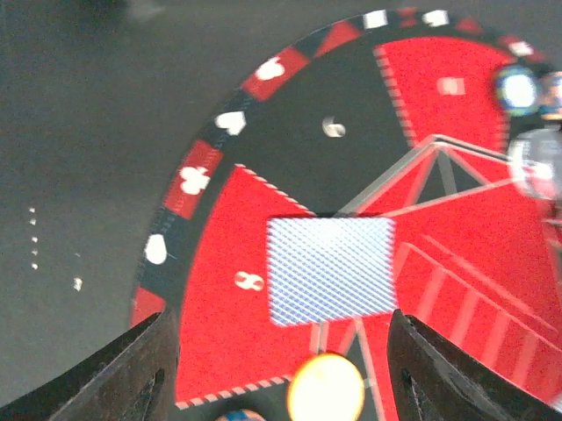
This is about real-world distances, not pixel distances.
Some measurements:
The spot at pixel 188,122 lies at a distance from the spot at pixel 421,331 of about 6.3 inches.
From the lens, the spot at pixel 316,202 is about 8.5 inches away.
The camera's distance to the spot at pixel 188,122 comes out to 7.5 inches.
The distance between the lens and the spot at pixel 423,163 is 9.8 inches.
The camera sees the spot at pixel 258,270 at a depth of 7.8 inches.
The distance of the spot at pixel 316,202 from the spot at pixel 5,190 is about 6.3 inches.
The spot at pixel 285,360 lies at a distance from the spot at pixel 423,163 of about 6.5 inches.
